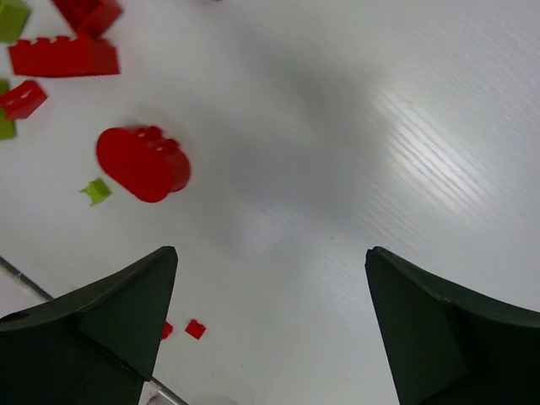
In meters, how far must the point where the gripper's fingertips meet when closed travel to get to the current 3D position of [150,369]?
0.06

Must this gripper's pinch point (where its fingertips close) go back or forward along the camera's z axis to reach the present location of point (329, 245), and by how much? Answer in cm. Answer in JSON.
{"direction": "forward", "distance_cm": 10.6}

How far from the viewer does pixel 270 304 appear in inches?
11.06

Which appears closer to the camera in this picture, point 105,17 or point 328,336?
point 105,17

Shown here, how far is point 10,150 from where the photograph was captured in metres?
0.29

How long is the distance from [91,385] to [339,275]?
0.20m

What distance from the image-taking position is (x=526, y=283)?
0.770 ft

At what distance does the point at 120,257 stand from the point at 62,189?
0.255ft

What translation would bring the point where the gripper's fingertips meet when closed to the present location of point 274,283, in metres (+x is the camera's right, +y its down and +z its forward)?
(0.002, 0.042, 0.125)

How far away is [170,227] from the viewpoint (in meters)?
0.28

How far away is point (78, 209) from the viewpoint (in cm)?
29.1

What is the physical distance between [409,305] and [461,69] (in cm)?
17.0

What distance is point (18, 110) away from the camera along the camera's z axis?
0.26 meters

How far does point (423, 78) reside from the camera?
0.21 m

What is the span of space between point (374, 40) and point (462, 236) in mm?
147

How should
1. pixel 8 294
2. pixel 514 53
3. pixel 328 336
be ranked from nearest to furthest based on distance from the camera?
pixel 514 53 → pixel 328 336 → pixel 8 294

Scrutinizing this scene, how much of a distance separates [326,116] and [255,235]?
4.18 inches

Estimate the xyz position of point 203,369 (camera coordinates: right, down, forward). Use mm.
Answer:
(-70, 157, 318)

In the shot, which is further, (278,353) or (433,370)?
(278,353)

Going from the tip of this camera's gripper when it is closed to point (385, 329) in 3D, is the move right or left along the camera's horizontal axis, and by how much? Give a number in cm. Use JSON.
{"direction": "right", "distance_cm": 4.4}

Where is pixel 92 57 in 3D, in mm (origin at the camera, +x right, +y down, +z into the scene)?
(-122, -99, 218)

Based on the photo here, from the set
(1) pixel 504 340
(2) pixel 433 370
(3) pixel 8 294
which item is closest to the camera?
(1) pixel 504 340

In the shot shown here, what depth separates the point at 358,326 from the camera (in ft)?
0.89

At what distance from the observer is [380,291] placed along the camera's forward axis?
0.13 metres

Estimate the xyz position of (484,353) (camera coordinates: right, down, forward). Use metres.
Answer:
(0.043, 0.030, 0.067)

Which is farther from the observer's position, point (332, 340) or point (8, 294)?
point (8, 294)

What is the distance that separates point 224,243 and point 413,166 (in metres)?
0.15
